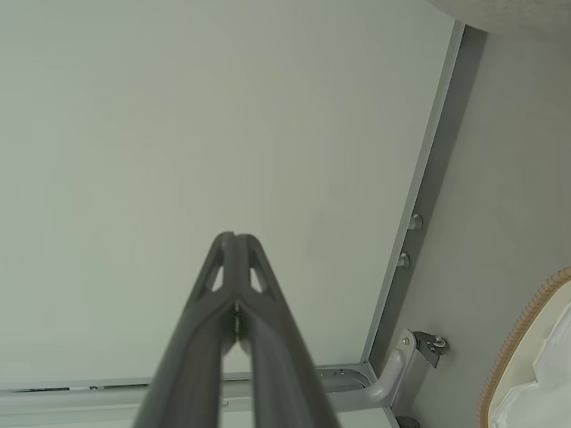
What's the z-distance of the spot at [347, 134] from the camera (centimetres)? approx. 68 cm
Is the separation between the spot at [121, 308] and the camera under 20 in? no
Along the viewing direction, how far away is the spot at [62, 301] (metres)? approx. 0.69 m
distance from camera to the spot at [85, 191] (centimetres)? approx. 61 cm
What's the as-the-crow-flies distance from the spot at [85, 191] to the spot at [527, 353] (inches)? approx. 26 in
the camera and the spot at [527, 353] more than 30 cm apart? yes
